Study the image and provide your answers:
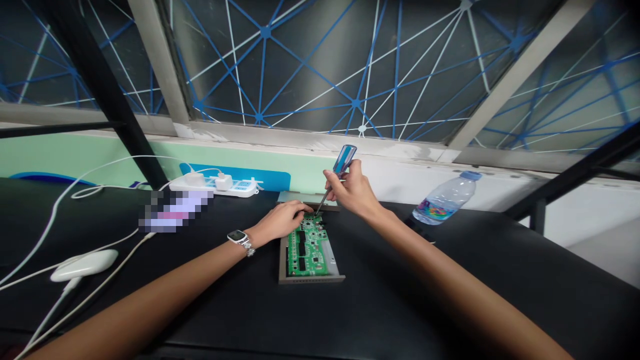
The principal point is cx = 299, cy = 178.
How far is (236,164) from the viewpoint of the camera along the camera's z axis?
46.2 centimetres

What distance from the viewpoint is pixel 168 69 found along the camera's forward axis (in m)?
0.381

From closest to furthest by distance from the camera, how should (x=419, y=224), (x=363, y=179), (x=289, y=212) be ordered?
(x=363, y=179) → (x=289, y=212) → (x=419, y=224)

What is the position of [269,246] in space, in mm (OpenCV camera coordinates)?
(-58, 174, 305)

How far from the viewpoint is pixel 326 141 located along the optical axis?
486 millimetres

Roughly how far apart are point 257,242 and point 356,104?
48.8 cm

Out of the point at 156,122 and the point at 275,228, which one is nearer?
the point at 275,228

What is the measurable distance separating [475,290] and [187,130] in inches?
28.88

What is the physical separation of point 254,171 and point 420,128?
520 millimetres

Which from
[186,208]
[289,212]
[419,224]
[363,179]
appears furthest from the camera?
[419,224]

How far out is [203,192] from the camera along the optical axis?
0.441 meters

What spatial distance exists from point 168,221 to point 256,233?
0.844ft

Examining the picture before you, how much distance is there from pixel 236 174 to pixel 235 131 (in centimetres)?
17.3

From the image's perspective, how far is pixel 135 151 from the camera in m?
0.420

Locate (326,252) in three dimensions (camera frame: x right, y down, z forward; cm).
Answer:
(5.2, 19.0, 30.8)

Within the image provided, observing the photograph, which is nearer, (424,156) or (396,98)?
(396,98)

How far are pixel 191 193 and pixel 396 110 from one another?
2.054 ft

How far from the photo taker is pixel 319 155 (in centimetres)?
47.7

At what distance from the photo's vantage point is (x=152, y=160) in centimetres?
44.9

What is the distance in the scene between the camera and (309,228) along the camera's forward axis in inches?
14.17

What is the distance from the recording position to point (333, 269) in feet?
0.912

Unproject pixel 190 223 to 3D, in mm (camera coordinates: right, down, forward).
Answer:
(-284, 156, 412)

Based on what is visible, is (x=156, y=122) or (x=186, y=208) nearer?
(x=186, y=208)
